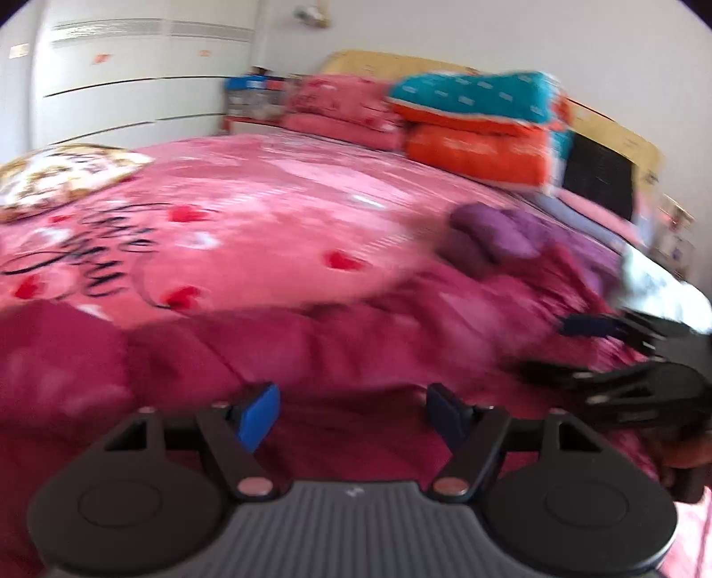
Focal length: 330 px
Depth-wise, of pixel (283,185) and pixel (95,302), the nearer is pixel (95,302).
From the camera, pixel (434,55) is more distant than pixel (418,255) by 0.87 meters.
The camera is separated from pixel (398,46) by 1.36 meters.
